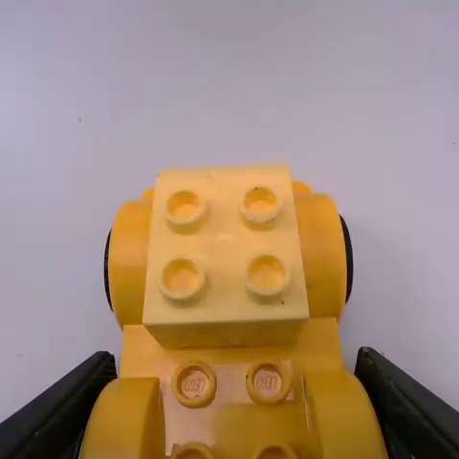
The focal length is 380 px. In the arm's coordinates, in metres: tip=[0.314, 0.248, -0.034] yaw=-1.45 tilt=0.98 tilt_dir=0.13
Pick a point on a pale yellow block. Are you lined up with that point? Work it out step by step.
Pale yellow block: pixel (227, 222)
Spot straight below the gripper: (234, 371)
Offset right in the image ≈ -0.001 m
Offset up in the image ≈ 0.022 m
Image right, in the arm's axes = (cos(yaw), sin(yaw)) = (cos(-1.45), sin(-1.45)) = (0.121, -0.993)
Image up, in the arm's axes = (-sin(yaw), cos(yaw)) = (0.993, 0.121)
Move = offset right * image right + offset up * image up = -0.001 * (0.121, -0.993) + 0.022 * (0.993, 0.121) = (0.022, 0.004) m
Target = tip + move = (0.314, 0.248) + (0.022, 0.004) = (0.336, 0.252) m
Distance to move = sqrt(0.022^2 + 0.004^2) = 0.022 m
Lined up (within 0.02 m)? 0.022 >= 0.02, so no
